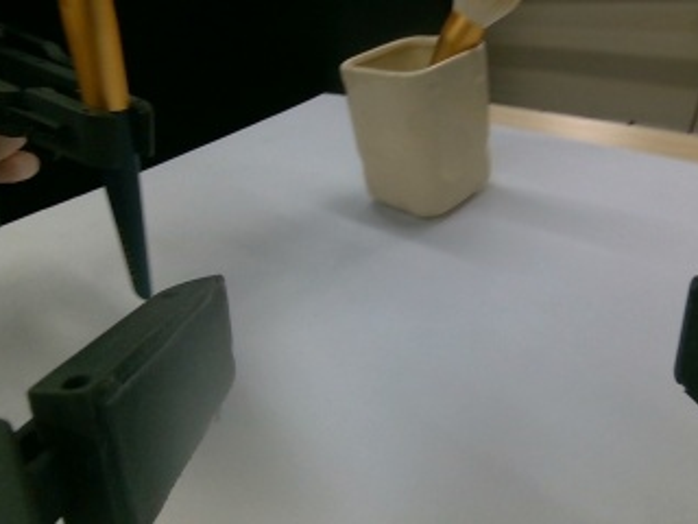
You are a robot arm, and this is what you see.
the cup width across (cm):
9.7
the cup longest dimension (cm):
13.7
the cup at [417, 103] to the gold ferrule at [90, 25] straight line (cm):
17.1
